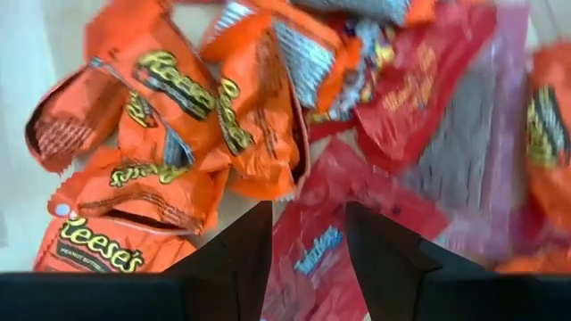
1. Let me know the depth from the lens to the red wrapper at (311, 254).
5.2 in
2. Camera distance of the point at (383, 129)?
4.7 in
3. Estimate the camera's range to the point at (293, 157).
4.9 in
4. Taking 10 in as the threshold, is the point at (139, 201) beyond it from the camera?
No
